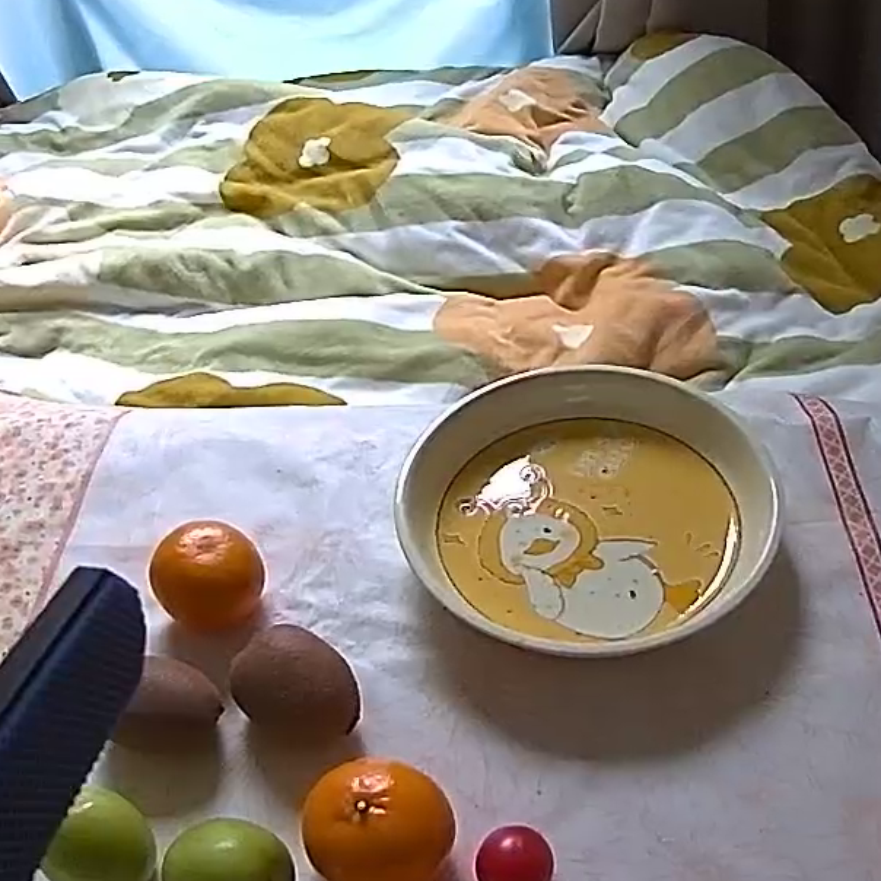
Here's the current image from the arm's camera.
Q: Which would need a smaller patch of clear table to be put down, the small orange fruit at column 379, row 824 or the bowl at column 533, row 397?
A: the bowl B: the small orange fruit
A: B
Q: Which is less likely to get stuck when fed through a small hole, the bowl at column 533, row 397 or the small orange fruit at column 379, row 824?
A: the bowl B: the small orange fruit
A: B
